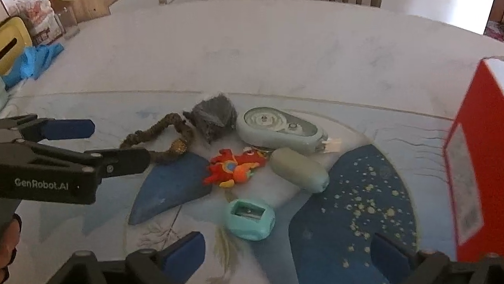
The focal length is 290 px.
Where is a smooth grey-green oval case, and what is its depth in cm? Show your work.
Location: (300, 169)
Opposite edges: (271, 153), (327, 185)
Apparent span = √((327 - 271)² + (185 - 153)²) = 64 px
True span ≈ 5.4 cm
Distance from the camera = focal length × true span / apparent span = 290 × 5.4 / 64 = 24.5 cm
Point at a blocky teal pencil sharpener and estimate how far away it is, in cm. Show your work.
Location: (250, 218)
Opposite edges: (224, 216), (274, 224)
Apparent span = √((274 - 224)² + (224 - 216)²) = 51 px
True span ≈ 3.7 cm
Distance from the camera = focal length × true span / apparent span = 290 × 3.7 / 51 = 21.0 cm
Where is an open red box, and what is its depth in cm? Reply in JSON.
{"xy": [501, 175], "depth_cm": 15.0}
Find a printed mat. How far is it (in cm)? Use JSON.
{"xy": [358, 206], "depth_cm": 23.0}
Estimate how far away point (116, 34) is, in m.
0.47
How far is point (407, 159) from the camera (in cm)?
25.7
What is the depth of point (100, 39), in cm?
47.2
